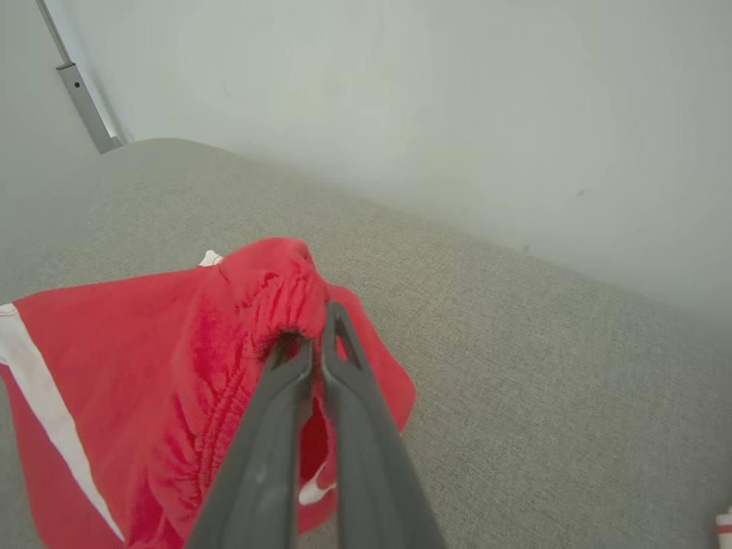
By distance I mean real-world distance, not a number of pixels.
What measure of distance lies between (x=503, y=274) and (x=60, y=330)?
33.5 cm

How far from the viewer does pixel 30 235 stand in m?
0.346

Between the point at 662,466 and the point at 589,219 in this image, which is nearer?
the point at 662,466

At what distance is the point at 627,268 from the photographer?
17.00 inches

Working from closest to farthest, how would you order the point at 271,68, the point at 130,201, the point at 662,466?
the point at 662,466 → the point at 130,201 → the point at 271,68

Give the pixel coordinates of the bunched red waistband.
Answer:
[290,305]

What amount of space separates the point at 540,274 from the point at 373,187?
29.6 centimetres

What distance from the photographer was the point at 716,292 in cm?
39.6

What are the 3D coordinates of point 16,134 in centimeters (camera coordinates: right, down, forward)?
(-76.6, -30.9, 72.3)

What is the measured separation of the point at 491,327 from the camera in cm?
27.2

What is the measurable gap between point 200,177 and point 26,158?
683 mm

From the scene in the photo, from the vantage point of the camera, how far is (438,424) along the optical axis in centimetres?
21.8

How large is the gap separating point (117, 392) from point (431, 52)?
0.423 metres

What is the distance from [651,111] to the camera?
13.31 inches

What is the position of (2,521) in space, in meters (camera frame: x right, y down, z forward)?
(-0.199, 0.137, 0.177)

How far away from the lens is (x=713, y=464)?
21.0 cm

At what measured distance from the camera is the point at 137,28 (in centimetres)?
62.3
